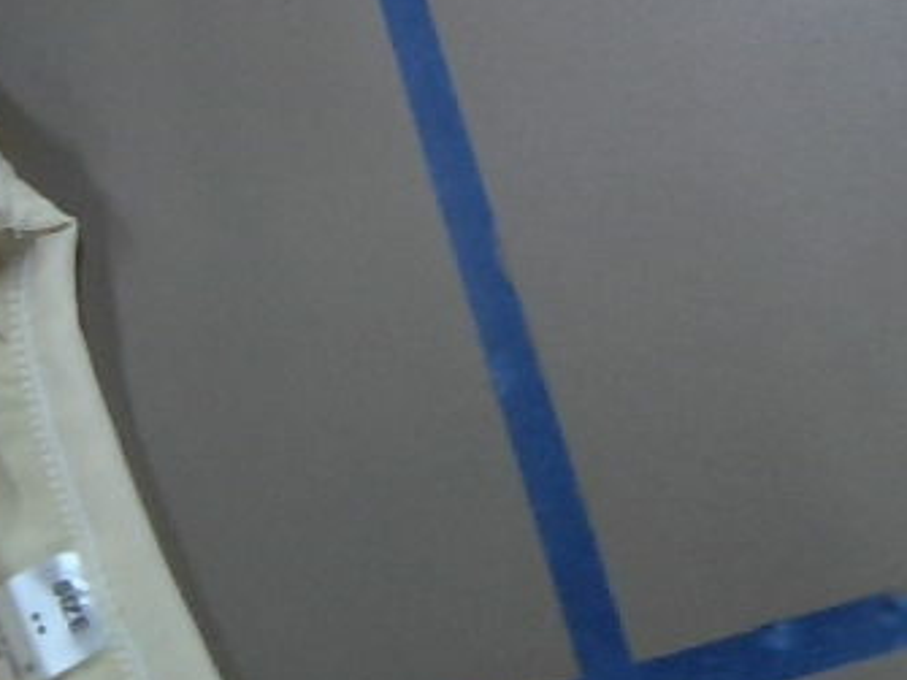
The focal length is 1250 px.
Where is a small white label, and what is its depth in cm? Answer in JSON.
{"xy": [39, 627], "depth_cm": 24.4}
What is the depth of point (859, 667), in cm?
22.0
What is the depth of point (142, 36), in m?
0.276
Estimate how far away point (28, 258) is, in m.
0.264
